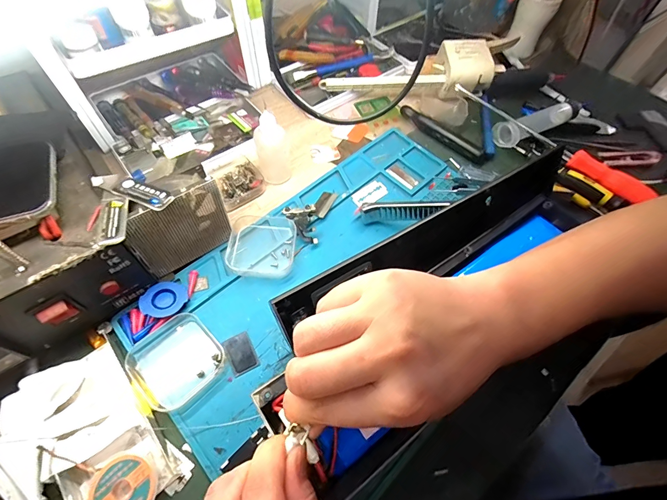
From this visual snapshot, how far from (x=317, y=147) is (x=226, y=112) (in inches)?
5.31

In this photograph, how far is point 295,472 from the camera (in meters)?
0.175

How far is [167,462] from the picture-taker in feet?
0.796

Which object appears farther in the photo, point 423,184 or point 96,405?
point 423,184

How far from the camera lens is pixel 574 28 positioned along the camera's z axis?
1.696 feet

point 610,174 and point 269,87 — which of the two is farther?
point 269,87

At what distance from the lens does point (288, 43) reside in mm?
493

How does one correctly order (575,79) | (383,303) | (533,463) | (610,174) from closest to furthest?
(383,303) < (610,174) < (533,463) < (575,79)

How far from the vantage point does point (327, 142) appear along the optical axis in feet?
1.395

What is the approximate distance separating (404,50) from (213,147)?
12.80 inches

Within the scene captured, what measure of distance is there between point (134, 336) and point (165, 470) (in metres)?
0.105

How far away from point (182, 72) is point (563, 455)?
0.760 metres

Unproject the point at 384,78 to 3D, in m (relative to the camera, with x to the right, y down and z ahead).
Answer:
(0.069, -0.233, 0.453)

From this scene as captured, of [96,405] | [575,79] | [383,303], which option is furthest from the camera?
[575,79]

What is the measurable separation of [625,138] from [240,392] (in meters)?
0.556

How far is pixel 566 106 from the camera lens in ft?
1.363

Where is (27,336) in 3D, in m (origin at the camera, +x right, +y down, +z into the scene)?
(-0.229, 0.064, 0.250)

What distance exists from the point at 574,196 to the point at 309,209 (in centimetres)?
29.6

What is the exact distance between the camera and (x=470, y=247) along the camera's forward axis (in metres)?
0.283

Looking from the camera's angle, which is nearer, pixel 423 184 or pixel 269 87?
pixel 423 184

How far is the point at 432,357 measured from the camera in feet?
0.507

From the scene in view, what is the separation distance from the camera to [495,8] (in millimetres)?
518

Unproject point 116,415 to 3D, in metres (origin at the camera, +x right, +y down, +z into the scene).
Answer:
(-0.165, 0.126, 0.254)
